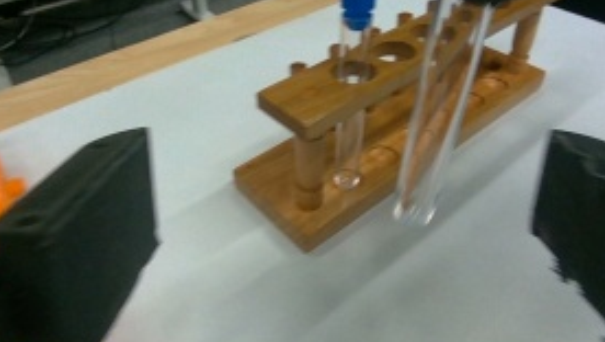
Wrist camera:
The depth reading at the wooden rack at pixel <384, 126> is 31.0 centimetres.
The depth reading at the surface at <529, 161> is 30.6 centimetres.
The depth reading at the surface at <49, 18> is 185.7 centimetres.
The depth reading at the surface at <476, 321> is 22.7 centimetres.
